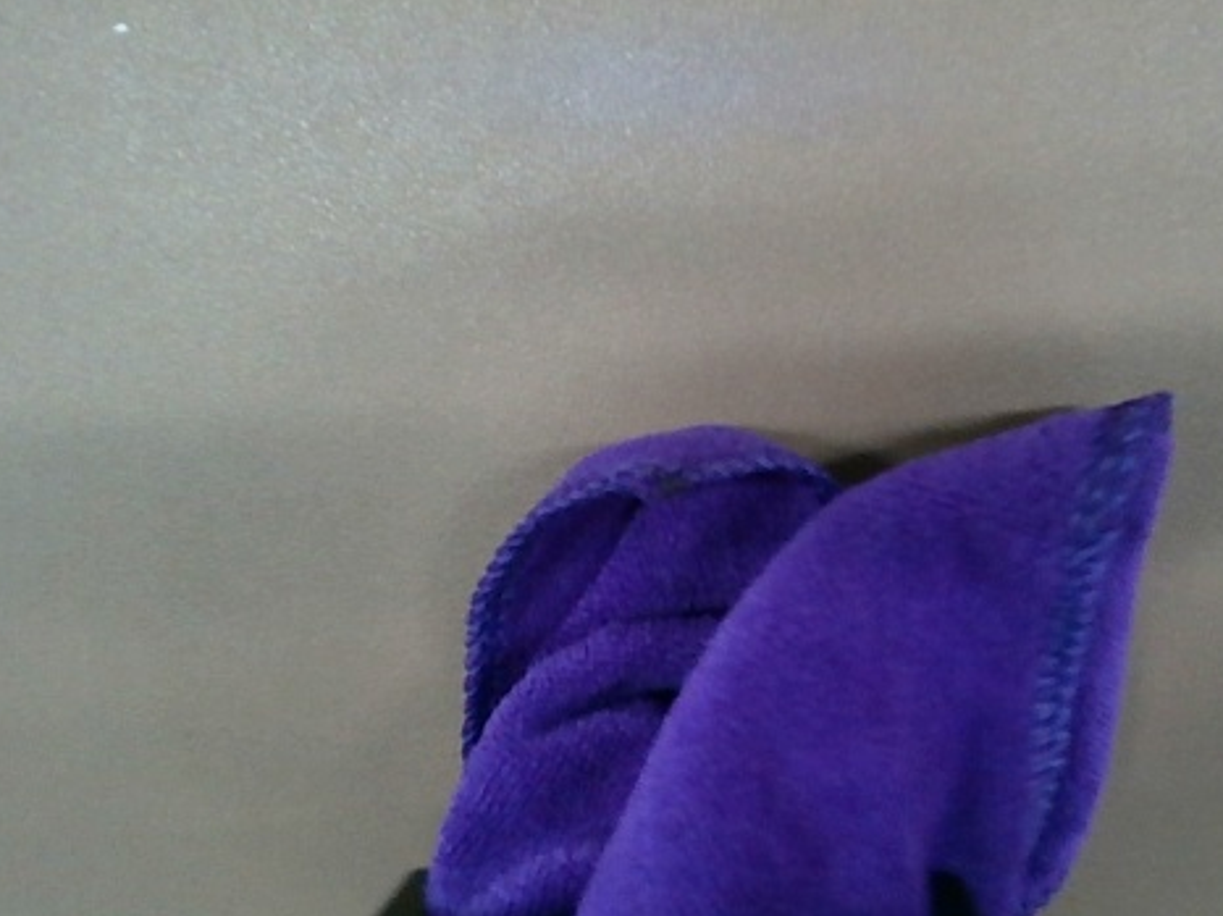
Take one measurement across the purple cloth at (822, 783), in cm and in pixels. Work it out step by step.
Real size ≈ 9.2 cm
Edges: (464, 772), (1096, 792)
Size in pixels = √((1096 − 464)² + (792 − 772)²) = 632 px
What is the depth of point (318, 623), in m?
0.168
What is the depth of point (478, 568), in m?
0.165
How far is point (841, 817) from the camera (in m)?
0.117
